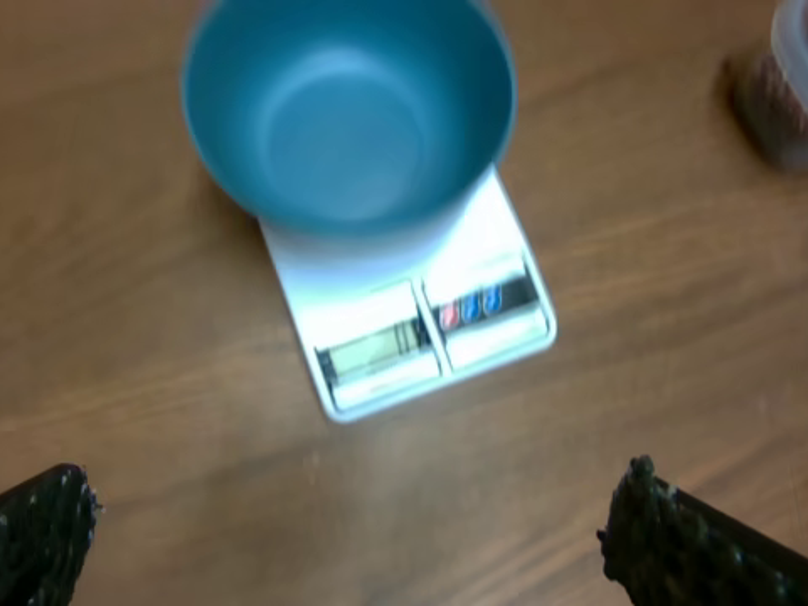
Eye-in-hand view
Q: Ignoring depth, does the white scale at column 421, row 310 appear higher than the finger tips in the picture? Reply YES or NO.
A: YES
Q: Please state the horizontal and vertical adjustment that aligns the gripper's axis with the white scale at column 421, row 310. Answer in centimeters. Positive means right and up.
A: (3.8, -7.7)
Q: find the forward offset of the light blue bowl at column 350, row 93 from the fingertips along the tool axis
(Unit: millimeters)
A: 292
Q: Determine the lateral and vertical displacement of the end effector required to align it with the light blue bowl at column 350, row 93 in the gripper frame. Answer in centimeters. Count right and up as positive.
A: (-0.5, 4.0)
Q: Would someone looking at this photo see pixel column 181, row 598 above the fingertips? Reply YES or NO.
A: NO
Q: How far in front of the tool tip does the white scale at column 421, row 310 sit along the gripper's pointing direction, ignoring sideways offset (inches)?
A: 8.9
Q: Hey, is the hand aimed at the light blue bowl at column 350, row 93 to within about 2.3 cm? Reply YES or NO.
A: NO
